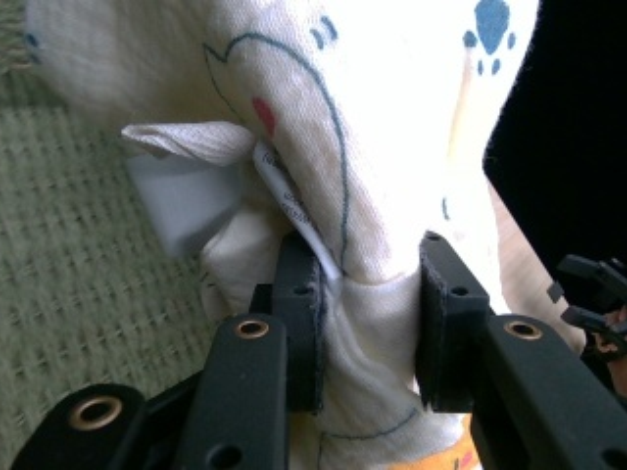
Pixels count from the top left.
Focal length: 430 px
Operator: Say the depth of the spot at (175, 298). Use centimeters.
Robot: 27.8 cm
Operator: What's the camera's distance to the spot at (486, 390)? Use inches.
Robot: 2.8 in
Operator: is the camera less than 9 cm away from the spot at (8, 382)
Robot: no
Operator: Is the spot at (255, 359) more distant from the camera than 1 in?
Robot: yes
